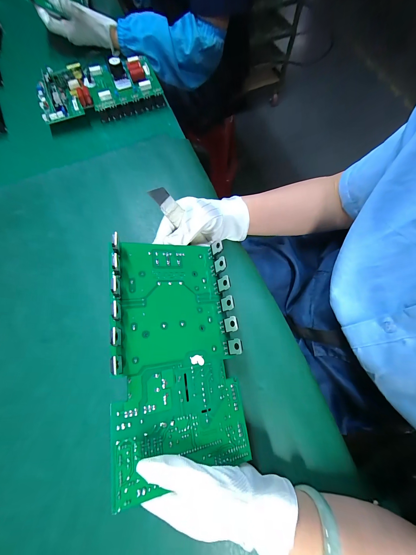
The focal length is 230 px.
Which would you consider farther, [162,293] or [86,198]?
[86,198]

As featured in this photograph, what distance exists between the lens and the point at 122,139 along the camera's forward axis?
437 mm

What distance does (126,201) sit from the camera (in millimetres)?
397

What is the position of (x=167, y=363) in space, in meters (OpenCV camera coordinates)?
(-0.040, 0.085, 0.224)

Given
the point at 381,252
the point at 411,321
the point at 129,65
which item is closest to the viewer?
the point at 411,321

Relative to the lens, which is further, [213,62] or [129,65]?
[213,62]

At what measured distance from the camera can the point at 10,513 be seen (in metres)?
0.250

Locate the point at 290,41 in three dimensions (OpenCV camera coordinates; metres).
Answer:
(0.477, -1.364, 1.307)

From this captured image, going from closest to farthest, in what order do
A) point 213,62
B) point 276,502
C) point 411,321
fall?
1. point 276,502
2. point 411,321
3. point 213,62

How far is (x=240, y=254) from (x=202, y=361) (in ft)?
0.591

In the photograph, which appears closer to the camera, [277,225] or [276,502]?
[276,502]

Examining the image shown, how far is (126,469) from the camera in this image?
0.184m

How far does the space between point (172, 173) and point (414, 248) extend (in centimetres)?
36.4

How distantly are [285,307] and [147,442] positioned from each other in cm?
33.6

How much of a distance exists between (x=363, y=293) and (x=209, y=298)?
20.1 centimetres

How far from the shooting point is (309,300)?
402 mm

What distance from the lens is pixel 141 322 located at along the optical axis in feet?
0.748

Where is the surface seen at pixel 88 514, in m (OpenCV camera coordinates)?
(-0.132, 0.261, 0.249)

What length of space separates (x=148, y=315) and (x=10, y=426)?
23.6 cm

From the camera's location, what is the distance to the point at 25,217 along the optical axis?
0.373 metres

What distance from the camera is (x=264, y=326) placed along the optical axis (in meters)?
0.323

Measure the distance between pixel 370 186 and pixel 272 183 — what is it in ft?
4.900

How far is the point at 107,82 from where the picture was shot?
1.466 feet
